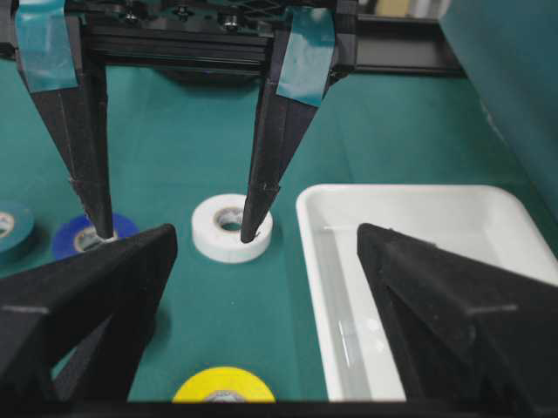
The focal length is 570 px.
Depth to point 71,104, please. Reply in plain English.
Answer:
The camera is separated from point 71,104 by 19.7cm.
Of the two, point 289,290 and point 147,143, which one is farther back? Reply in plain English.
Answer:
Out of point 289,290 and point 147,143, the one further from the camera is point 147,143.
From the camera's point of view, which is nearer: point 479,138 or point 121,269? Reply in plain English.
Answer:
For point 479,138 versus point 121,269, closer to the camera is point 121,269.
